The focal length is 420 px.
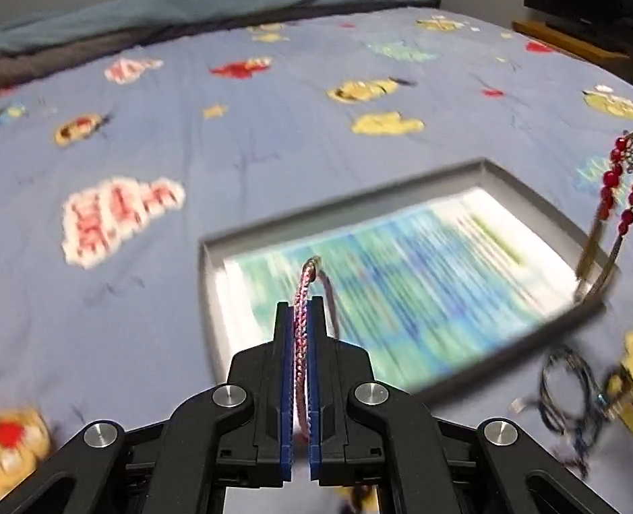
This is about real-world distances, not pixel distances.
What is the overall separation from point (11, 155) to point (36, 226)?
261mm

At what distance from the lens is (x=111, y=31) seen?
0.915 metres

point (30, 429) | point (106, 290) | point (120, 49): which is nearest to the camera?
point (30, 429)

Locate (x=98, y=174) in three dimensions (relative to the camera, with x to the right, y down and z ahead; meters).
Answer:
(-0.291, -0.104, 0.490)

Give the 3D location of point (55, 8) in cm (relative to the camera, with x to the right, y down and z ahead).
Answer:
(-138.2, -127.6, 157.5)

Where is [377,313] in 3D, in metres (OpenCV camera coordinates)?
(0.046, 0.043, 0.310)

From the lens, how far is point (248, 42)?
0.915 meters

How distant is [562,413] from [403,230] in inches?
8.45

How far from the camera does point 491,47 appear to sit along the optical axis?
810mm

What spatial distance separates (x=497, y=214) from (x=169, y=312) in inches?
12.36

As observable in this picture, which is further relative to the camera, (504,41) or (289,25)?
(289,25)

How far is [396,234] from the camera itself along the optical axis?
374 mm

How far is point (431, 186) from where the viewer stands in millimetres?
390

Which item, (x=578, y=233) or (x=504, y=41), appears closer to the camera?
(x=578, y=233)

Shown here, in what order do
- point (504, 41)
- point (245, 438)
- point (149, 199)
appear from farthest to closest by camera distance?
point (504, 41) > point (149, 199) > point (245, 438)

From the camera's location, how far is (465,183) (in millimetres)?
401

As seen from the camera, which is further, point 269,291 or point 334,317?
point 269,291

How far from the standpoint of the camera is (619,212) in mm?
369

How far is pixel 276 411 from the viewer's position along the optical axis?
0.247 feet

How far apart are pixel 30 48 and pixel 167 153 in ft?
2.598

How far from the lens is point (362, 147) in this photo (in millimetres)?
496

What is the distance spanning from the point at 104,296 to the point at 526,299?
14.06 inches

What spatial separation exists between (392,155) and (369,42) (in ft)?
1.689
